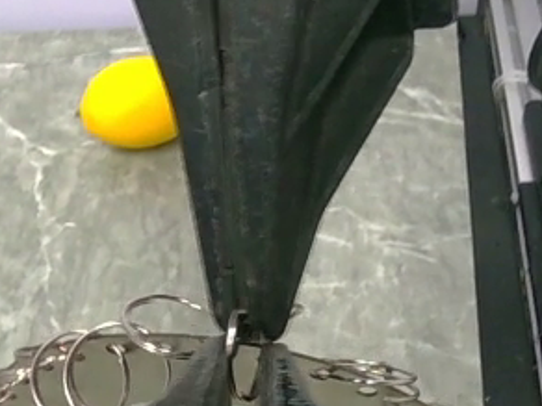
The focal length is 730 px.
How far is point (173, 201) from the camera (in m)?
0.523
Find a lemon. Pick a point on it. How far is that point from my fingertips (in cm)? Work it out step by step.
Where the fingertips would meet: at (248, 358), depth ≈ 14.9 cm
Lemon: at (125, 108), depth ≈ 52.9 cm
Forward = object depth - fingertip depth = 52.9 - 14.9 = 38.0 cm
Right of the fingertips ≈ -10.5 cm
Down from the fingertips ≈ -13.7 cm
Total distance = √(forward² + right² + down²) = √(38.0² + (-10.5)² + (-13.7)²) = 41.7 cm
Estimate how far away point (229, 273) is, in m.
0.133
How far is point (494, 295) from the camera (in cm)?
44.1
